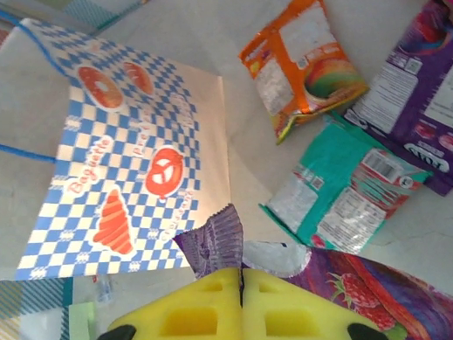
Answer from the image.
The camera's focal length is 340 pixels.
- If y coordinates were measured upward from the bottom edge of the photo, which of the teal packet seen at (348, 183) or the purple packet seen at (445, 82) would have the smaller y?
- the teal packet
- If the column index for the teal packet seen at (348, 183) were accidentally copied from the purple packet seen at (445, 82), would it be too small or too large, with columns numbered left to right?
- too large
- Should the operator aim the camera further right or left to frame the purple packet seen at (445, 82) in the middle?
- right
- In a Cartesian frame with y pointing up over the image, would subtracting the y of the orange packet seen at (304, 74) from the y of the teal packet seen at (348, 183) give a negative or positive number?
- negative
